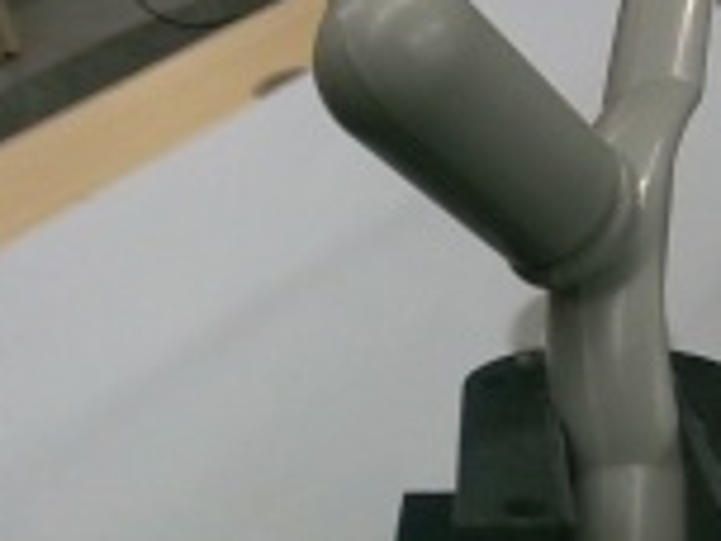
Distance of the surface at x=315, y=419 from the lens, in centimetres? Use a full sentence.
The distance between the lens and the surface at x=315, y=419 is 41.6 cm.
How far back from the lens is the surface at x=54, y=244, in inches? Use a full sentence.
Looking through the camera, the surface at x=54, y=244 is about 19.9 in away.
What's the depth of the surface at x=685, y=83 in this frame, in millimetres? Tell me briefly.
The depth of the surface at x=685, y=83 is 95 mm.
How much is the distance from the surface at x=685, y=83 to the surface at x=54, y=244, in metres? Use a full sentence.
In the real scene, the surface at x=685, y=83 and the surface at x=54, y=244 are separated by 0.444 m, point to point.
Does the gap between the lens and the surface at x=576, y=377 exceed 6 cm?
Yep
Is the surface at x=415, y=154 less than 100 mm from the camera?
Yep
